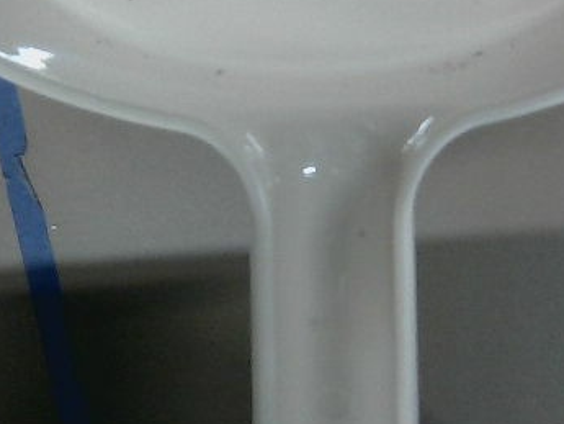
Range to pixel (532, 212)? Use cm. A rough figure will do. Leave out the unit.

23

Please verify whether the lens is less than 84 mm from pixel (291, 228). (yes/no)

No.

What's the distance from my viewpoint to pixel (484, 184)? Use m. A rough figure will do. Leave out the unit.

0.23

